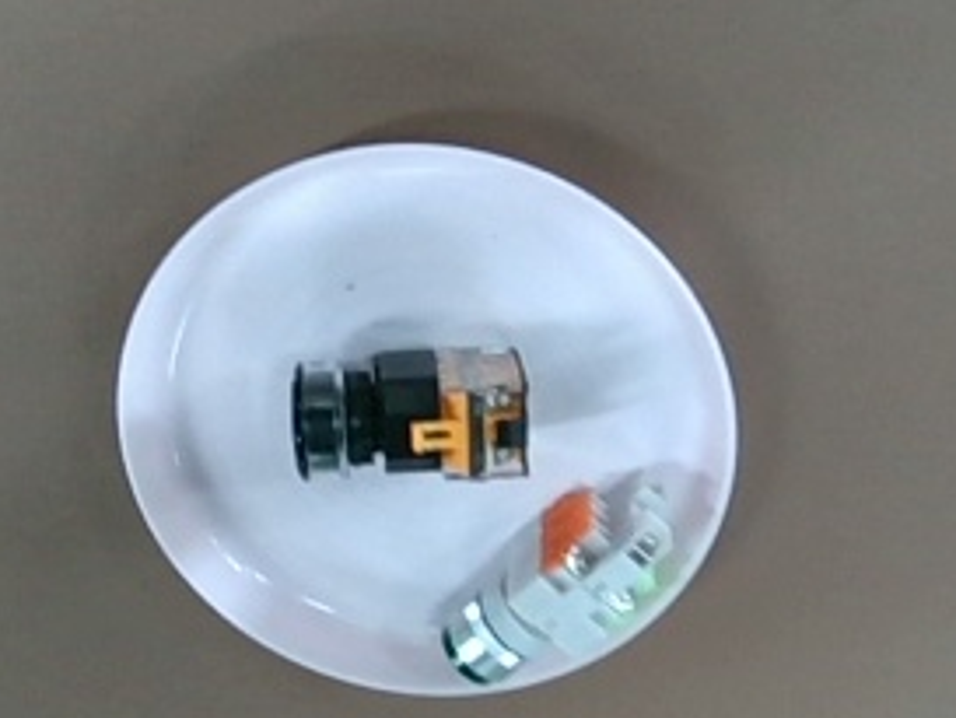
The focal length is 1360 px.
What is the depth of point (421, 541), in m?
0.439
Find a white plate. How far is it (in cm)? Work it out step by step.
Position in the image: (372, 246)
Edges: (143, 507), (709, 323)
Span in pixels = sqrt((709 - 143)^2 + (507 - 323)^2) = 595 px
Physical span ≈ 18.4 cm
Depth = focal length * physical span / span in pixels = 1360 * 18.4 / 595 = 42.1 cm
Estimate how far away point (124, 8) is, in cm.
37.0
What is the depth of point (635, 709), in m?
0.469
